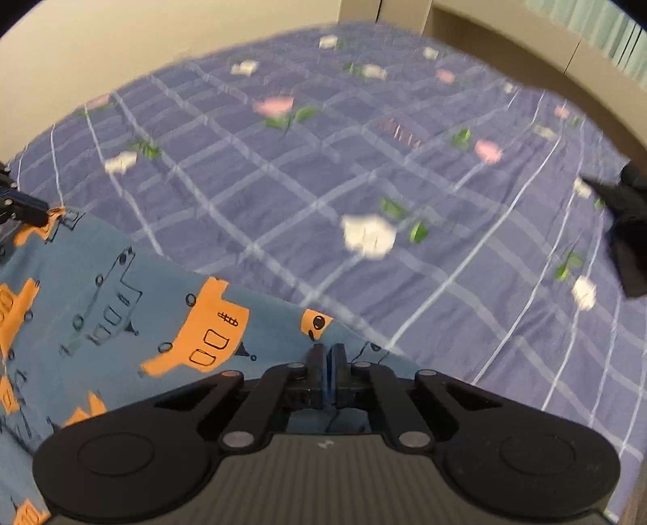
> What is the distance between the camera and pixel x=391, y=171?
Along the camera's viewing axis, pixel x=391, y=171 is 295 mm out.
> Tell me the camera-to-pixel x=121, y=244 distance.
From where the picture was taken, pixel x=121, y=244 is about 176 mm away.
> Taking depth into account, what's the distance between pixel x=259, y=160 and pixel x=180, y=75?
The segment joining pixel x=259, y=160 and pixel x=180, y=75 has a length of 303 mm.
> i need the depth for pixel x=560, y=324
The z-distance from the camera to pixel x=560, y=324 is 218 mm.
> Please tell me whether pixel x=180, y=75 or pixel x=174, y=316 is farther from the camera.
Given pixel x=180, y=75 and pixel x=174, y=316, the farther one from the lens is pixel x=180, y=75.
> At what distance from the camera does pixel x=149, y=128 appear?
Looking through the camera, pixel x=149, y=128 is about 291 mm away.
